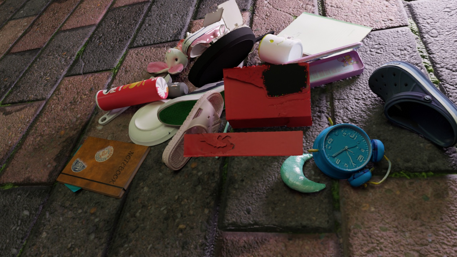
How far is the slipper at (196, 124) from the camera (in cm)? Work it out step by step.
Opposite edges: (220, 93), (169, 168)
True span across the view ≈ 23.4 cm
Span in pixels = √((220 − 169)² + (168 − 93)²) = 91 px
Focal length ≈ 330 px
Depth = focal length × true span / span in pixels = 330 × 23.4 / 91 = 84.9 cm
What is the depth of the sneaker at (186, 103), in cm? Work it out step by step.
Opposite edges: (158, 120), (224, 85)
True span across the view ≈ 21.0 cm
Span in pixels = √((224 − 158)² + (120 − 85)²) = 75 px
Depth = focal length × true span / span in pixels = 330 × 21.0 / 75 = 92.4 cm
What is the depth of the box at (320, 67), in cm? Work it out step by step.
Opposite edges: (285, 63), (361, 43)
True span across the view ≈ 21.4 cm
Span in pixels = √((361 − 285)² + (63 − 43)²) = 79 px
Depth = focal length × true span / span in pixels = 330 × 21.4 / 79 = 89.4 cm
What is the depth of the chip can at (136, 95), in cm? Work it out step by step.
Opposite edges: (96, 102), (167, 86)
True span across the view ≈ 22.4 cm
Span in pixels = √((167 − 96)² + (102 − 86)²) = 73 px
Depth = focal length × true span / span in pixels = 330 × 22.4 / 73 = 101.3 cm
